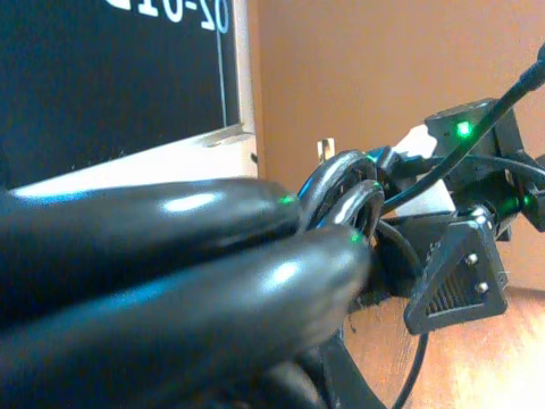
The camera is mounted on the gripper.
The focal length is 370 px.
### I'm trying to figure out if the point at 174,75 or the point at 212,106 is closer to the camera. Which?
the point at 174,75

### Which one is less deep in the scene, the point at 217,211 or the point at 127,105?
the point at 217,211

### Tell me the distance from the camera to the point at 252,169. I need it in millimeters.
approx. 1001 millimetres

### Checking: how far is the point at 514,341 from my camera right now? I need it in millimeters.
approx. 709 millimetres

### depth from camera for the point at 239,241
I need it in millimeters.
approx. 70 millimetres

### Give an estimate of the distance between the point at 174,75 and the point at 252,169. I need it in millimeters.
approx. 347 millimetres

